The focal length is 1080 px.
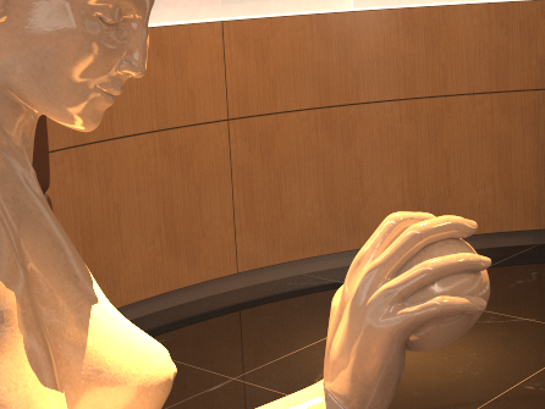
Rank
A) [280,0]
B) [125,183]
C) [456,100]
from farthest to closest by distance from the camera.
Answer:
[456,100], [280,0], [125,183]

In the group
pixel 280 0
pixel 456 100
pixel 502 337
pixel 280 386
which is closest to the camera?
pixel 280 386

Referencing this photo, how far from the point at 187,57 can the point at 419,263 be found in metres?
4.71

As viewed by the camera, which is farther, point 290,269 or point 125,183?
point 290,269

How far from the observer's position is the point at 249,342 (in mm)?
5064

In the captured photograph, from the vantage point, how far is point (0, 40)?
3.05ft

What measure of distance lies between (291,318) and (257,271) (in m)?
0.65

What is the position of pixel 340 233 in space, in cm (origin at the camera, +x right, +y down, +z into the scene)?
(38, 16, 611)

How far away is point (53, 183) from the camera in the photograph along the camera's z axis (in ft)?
16.3

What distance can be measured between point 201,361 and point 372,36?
2154mm

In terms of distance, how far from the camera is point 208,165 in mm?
5624

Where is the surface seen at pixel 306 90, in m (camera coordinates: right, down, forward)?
(0.18, -0.62, 5.87)

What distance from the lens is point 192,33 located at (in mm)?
5452

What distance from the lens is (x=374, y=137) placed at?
608 cm

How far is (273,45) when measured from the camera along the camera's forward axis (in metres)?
5.73

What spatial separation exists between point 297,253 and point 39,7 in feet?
16.8

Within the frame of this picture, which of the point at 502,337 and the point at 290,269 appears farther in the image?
the point at 290,269

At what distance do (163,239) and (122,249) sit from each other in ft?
0.82

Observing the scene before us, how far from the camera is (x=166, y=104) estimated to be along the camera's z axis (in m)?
5.41

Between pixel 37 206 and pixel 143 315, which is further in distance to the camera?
pixel 143 315

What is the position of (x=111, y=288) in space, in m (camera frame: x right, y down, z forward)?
(-0.78, 0.40, 5.30)

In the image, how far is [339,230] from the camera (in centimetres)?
611

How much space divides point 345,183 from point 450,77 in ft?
2.82
